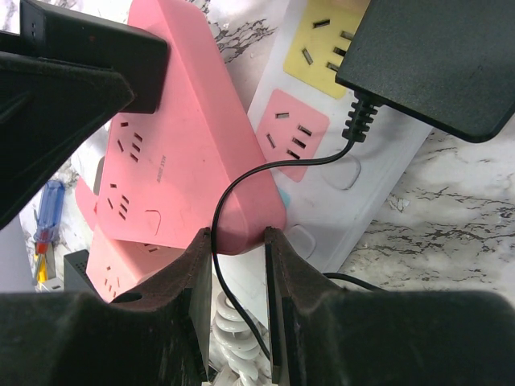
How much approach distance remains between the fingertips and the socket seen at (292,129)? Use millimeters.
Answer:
35mm or so.
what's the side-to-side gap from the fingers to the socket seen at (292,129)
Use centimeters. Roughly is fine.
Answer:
2cm right, roughly.
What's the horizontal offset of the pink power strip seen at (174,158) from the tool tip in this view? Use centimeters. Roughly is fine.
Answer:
I'd say 4cm left.
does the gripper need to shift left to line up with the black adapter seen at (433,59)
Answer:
Nope.
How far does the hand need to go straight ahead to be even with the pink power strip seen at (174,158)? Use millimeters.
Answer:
Around 30mm to go.
